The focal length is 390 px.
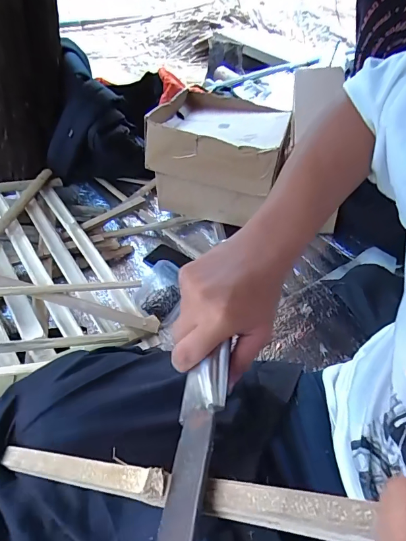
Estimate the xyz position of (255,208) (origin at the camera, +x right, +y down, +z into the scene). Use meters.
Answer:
(0.109, -0.128, 0.812)

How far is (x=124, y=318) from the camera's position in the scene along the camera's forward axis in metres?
0.611

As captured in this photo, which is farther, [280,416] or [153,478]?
[280,416]

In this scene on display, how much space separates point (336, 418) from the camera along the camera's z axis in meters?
0.414

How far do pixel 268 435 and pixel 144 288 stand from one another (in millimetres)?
406

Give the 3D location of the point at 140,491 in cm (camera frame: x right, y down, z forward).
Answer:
(-4.2, 14.8, 26.2)

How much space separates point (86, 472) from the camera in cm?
30.1

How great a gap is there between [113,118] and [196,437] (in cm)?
74.3

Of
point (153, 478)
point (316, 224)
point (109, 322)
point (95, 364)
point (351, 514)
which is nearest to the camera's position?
point (351, 514)

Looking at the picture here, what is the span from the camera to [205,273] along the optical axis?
316 millimetres

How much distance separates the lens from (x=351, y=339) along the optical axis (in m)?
0.712

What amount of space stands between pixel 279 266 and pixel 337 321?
18.57 inches

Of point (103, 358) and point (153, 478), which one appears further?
point (103, 358)

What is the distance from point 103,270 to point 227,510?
541mm

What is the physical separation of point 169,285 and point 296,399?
14.11 inches

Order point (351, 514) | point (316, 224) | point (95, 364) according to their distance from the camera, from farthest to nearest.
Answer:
point (95, 364) > point (316, 224) > point (351, 514)

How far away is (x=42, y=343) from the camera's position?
1.737 feet

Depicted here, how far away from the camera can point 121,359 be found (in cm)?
42.6

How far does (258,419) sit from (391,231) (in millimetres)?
700

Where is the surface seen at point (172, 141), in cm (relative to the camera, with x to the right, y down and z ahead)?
(-5.9, -24.8, 75.0)

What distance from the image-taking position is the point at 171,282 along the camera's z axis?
0.738 meters

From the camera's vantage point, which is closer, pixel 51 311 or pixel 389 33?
pixel 51 311

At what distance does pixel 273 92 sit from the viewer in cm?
159.2
